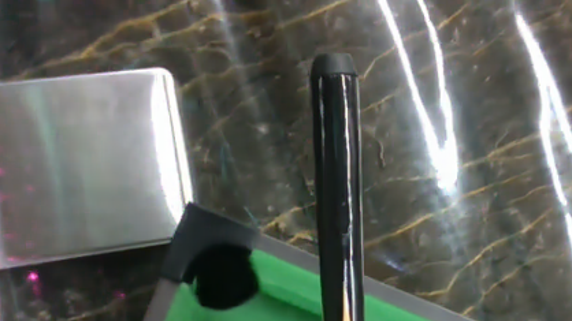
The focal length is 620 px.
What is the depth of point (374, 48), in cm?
39.6
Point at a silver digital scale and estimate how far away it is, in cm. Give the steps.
Location: (66, 146)
Endpoints: (56, 78), (80, 256)
Apparent size = √((80 - 56)² + (256 - 78)²) = 180 px
Actual size ≈ 10.3 cm
Distance from the camera = focal length × actual size / apparent size = 620 × 10.3 / 180 = 35.5 cm
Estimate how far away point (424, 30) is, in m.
0.404
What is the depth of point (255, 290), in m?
0.318
